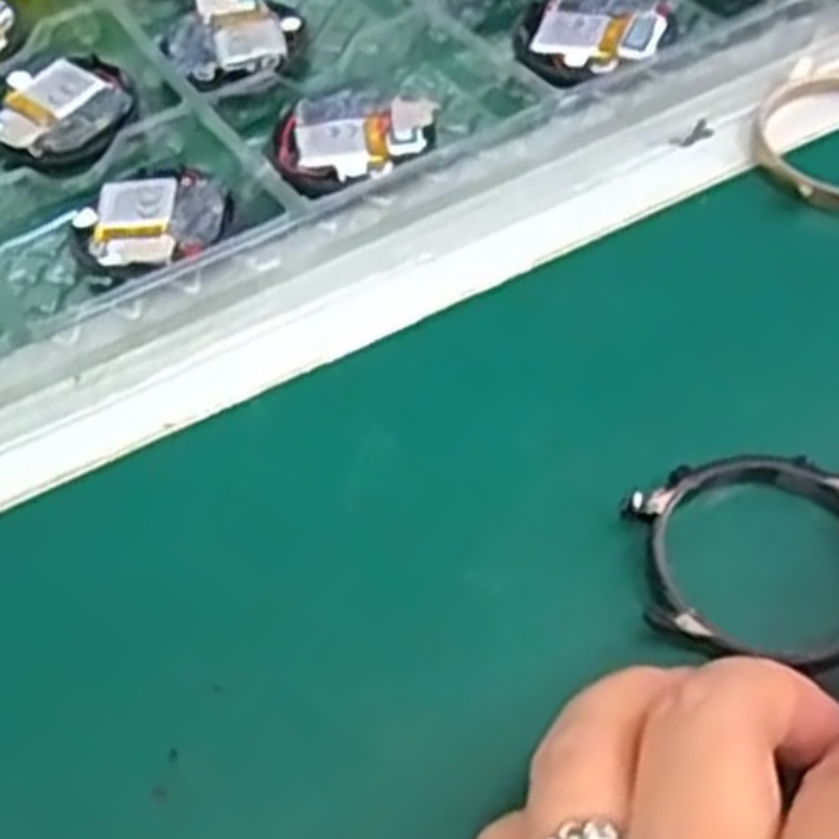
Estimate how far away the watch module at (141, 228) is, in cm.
31.4
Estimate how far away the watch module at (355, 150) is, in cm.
32.5
